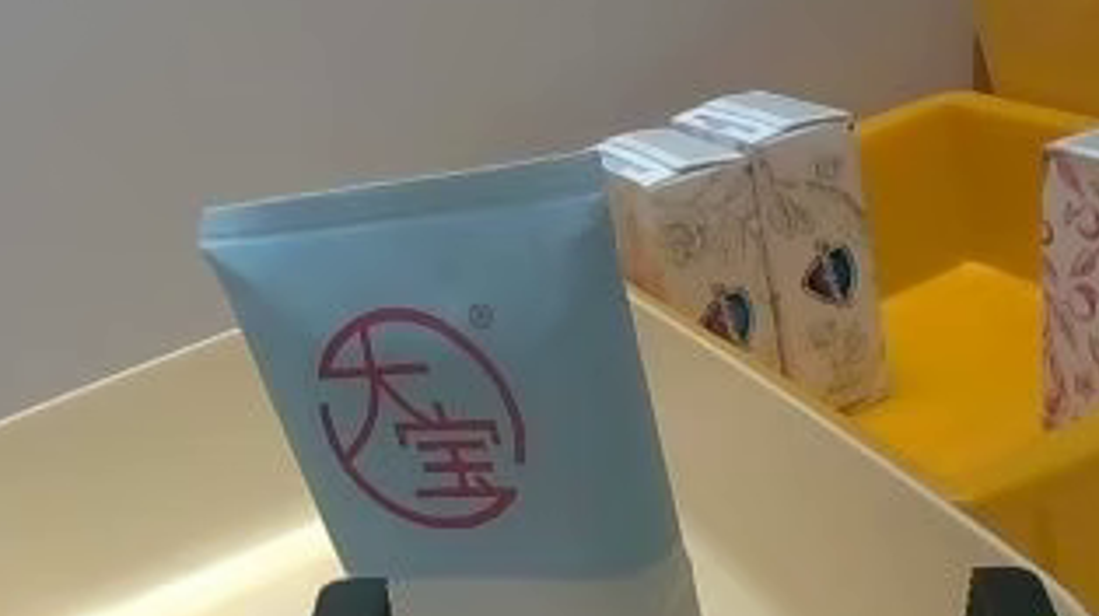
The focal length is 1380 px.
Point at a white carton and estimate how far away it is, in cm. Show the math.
Pixel: (796, 141)
Edge pixels: (750, 91), (884, 395)
Apparent size = sqrt((884 - 750)^2 + (395 - 91)^2) = 332 px
Real size: about 11.1 cm
Distance = focal length * real size / apparent size = 1380 * 11.1 / 332 = 46.1 cm
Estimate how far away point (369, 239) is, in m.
0.21
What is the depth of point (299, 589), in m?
0.46
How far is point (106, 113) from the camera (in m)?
0.43
